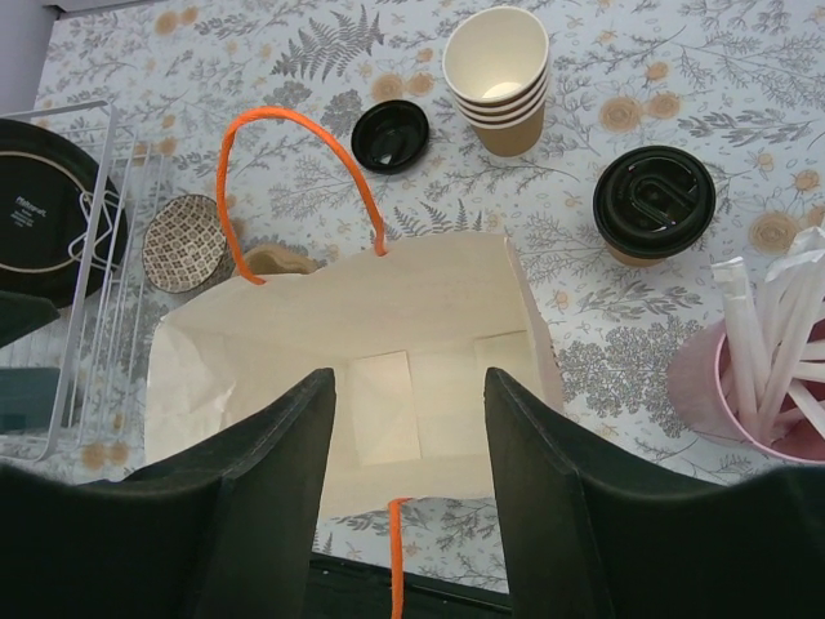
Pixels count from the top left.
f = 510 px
Prompt: Which way is the cup located at <698, 368> from the gripper, left or right?
A) right
B) left
Response: A

Prompt: How far do I shift left or right to line up with the black lid located at <654, 199>?
A) left: 18.5 cm
B) right: 18.5 cm
Response: B

